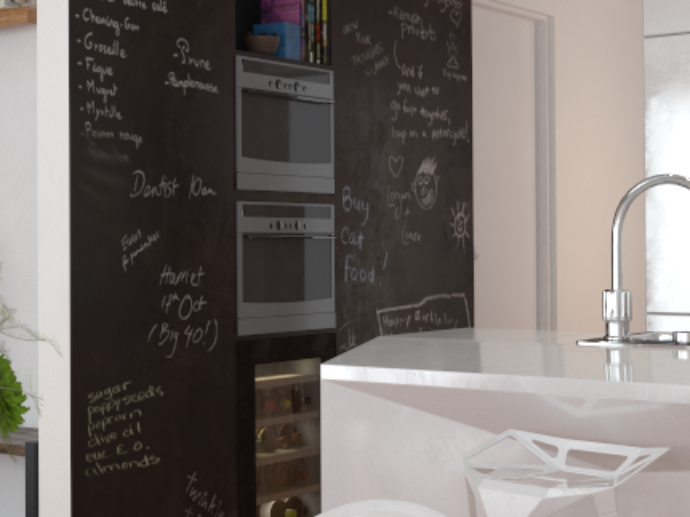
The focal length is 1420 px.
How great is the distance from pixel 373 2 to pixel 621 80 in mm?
2390

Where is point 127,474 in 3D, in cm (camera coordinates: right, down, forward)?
(-68, 68, 441)

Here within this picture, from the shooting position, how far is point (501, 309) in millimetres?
6664

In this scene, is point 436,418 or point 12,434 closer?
point 436,418

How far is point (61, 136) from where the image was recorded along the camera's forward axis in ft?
13.9

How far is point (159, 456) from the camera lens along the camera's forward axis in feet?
14.9

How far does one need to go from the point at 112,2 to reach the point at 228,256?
98 centimetres

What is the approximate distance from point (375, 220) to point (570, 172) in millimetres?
1786

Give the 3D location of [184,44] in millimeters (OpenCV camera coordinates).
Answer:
(-527, -707, 4640)

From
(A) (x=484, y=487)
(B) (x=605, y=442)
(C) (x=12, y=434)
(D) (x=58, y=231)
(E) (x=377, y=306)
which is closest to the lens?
(A) (x=484, y=487)

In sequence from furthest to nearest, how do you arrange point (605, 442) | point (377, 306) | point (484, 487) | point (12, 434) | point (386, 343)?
point (377, 306)
point (12, 434)
point (386, 343)
point (605, 442)
point (484, 487)

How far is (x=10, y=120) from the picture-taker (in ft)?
16.8

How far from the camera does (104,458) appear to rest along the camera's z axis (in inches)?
170

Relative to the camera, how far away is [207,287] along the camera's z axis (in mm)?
4739

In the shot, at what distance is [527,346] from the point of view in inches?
133

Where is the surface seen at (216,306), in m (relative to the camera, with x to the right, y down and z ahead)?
(-0.43, 0.16, 4.78)

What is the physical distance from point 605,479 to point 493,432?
14.3 inches

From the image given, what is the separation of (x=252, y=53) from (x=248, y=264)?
0.74 meters

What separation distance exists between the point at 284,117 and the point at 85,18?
40.7 inches

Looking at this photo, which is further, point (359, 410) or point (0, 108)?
point (0, 108)

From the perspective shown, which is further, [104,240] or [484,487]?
[104,240]

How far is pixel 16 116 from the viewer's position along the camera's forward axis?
5.11 m

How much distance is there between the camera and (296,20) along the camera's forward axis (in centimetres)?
524
